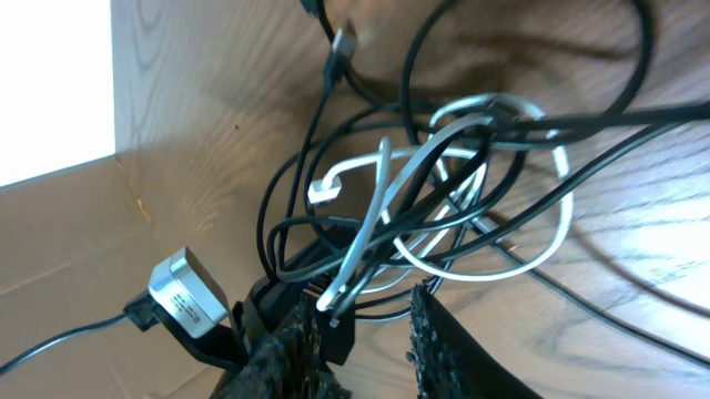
Estimate how far from the lens the point at 553,380 is. Report lengths in millimetres. A rough figure will do. The depth is 224 mm.
Kindly provide the distance between the point at 550,177 and the point at 34,122. Report lengths in millimetres. A rough figure will do. Roughly 860 mm in a straight line.
Give me the depth of the point at 107,157. Report lengths in millimetres. A rough figure will do. 921 mm or so.
what is distance of the point at 34,122 to the camera
Report lengths in millimetres. A rough figure will do. I'd estimate 669 mm.
